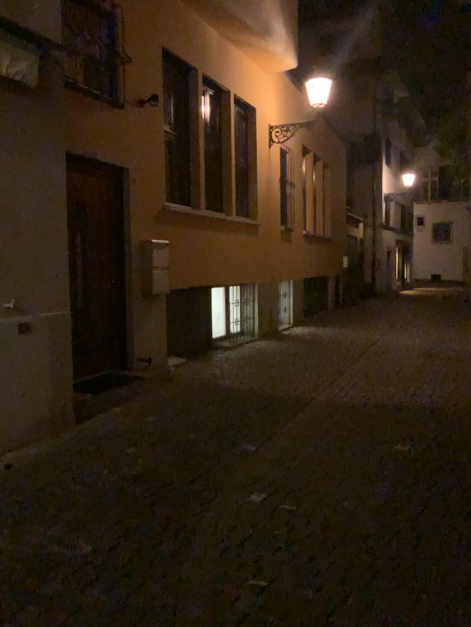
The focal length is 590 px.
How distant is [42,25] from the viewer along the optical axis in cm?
444

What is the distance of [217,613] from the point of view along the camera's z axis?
8.28 feet

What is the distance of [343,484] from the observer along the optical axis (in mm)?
3812

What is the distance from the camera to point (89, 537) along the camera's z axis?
312 centimetres

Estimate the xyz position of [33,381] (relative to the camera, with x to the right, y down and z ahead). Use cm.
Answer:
(-157, 53, 459)

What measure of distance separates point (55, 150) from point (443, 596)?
405 cm

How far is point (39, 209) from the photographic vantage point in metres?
4.59

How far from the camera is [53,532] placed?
3.16 metres

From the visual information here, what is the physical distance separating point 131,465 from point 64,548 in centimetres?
117

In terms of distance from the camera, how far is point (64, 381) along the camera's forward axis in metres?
4.97

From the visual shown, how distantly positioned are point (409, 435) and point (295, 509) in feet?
5.30

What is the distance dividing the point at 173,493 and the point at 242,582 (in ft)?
3.53

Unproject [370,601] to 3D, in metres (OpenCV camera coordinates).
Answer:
(0.58, 1.23, 2.58)

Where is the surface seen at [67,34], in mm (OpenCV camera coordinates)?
(-1403, -2333, 4822)

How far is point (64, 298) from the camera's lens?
495cm

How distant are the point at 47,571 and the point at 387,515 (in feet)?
5.95

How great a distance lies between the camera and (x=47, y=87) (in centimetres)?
453
